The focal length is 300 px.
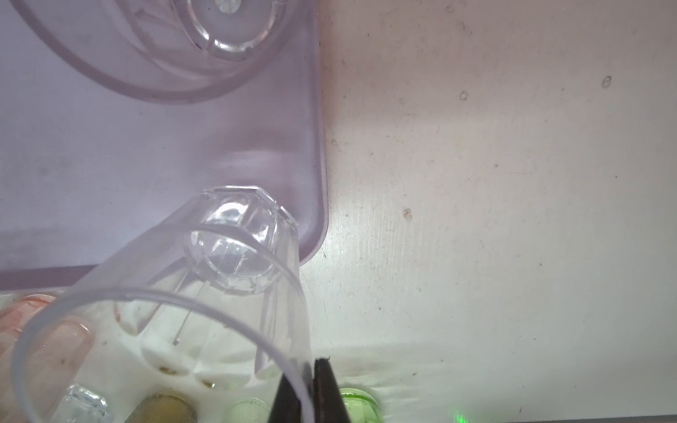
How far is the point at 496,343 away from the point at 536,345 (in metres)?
0.030

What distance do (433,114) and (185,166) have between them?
0.478ft

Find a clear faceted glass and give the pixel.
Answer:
(216, 309)

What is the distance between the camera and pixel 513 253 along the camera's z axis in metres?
0.217

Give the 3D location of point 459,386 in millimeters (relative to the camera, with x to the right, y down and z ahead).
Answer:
(94, 130, 257)

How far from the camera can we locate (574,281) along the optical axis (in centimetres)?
23.0

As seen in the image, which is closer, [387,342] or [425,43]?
[425,43]

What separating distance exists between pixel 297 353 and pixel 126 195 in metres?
0.142

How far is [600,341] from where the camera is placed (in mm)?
252

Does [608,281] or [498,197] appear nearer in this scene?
[498,197]

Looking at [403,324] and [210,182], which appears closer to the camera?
[210,182]

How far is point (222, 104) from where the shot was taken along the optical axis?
0.159m

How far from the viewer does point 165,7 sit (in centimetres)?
14.0

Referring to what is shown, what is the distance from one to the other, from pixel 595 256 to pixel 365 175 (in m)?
0.166

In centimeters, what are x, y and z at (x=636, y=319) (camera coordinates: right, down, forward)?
(21.2, 7.3, 24.8)

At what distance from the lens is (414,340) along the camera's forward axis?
23.5 centimetres

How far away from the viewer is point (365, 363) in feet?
0.784

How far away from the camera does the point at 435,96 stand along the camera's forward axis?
0.573ft
